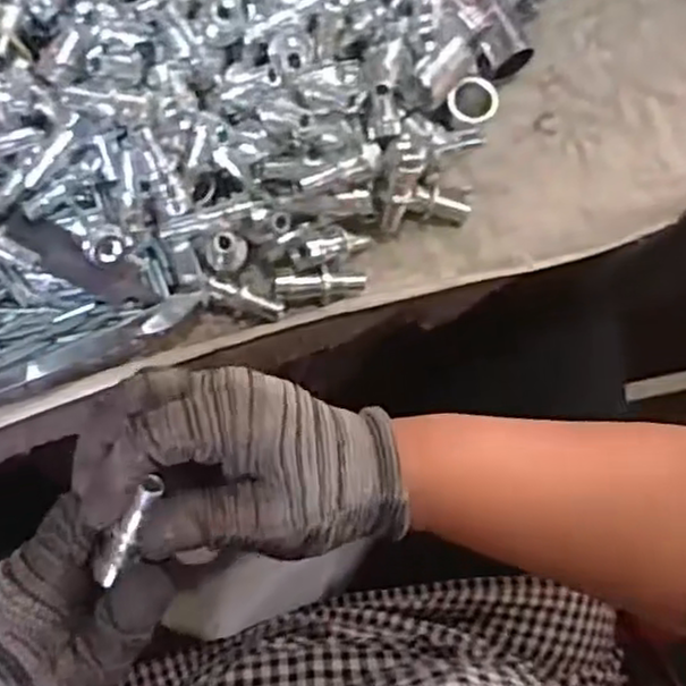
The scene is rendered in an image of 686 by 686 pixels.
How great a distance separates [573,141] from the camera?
0.51m

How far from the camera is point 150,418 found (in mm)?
302

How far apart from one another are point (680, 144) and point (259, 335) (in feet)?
0.92

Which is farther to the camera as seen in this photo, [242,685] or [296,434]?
[242,685]

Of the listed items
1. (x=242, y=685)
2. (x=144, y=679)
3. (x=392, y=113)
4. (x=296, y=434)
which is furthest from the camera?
(x=144, y=679)

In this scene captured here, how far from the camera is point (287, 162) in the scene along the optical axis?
45.3 centimetres

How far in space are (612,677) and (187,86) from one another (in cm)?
48.6

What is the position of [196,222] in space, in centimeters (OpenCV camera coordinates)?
(-8.1, -6.4, 42.8)

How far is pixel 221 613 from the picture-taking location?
3.135 ft

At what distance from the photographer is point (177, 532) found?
0.983 ft

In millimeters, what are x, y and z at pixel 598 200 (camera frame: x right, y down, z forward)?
(150, -84, 510)

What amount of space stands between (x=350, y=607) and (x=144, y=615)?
0.938 ft

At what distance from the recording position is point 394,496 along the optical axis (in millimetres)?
317

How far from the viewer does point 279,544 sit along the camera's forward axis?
301 millimetres

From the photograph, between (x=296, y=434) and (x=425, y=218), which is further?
(x=425, y=218)

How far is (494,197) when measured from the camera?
0.50 metres

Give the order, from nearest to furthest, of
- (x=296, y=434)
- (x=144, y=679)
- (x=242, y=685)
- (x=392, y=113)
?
(x=296, y=434)
(x=242, y=685)
(x=392, y=113)
(x=144, y=679)

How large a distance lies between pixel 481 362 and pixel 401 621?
41.7cm

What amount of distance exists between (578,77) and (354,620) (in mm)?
378

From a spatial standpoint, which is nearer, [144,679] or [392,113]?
[392,113]

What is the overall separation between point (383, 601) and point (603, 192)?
1.020 ft

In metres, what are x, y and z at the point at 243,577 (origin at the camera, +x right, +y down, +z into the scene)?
(-0.132, 0.306, 1.007)

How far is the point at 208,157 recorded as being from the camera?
0.45 meters
